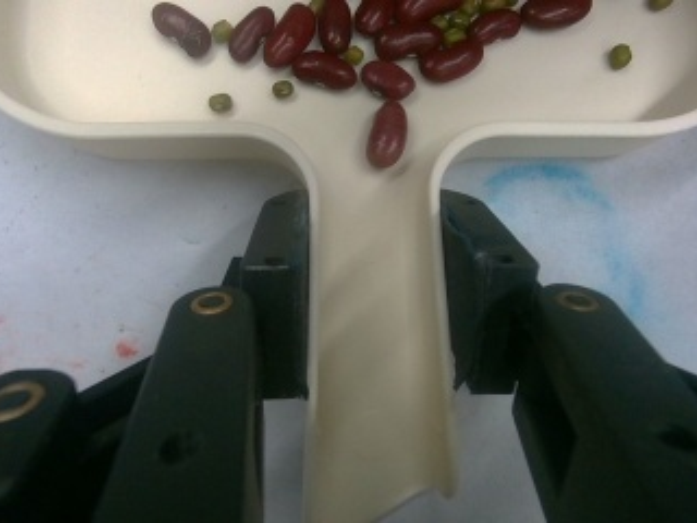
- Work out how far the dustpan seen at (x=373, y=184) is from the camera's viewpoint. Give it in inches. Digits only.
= 4.0
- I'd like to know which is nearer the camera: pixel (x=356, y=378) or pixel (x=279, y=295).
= pixel (x=279, y=295)
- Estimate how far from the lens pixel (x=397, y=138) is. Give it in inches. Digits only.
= 3.9
